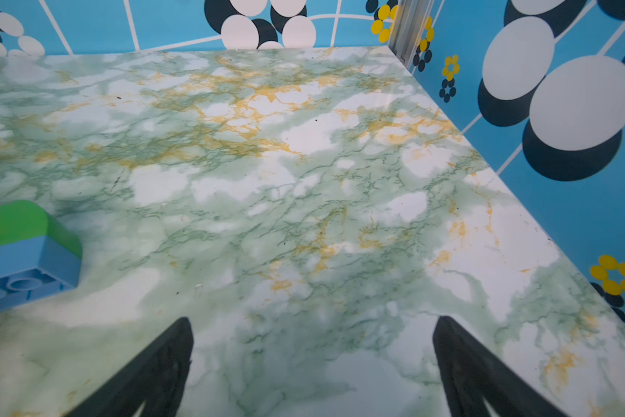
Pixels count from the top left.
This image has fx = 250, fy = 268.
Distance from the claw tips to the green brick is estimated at 17 centimeters.
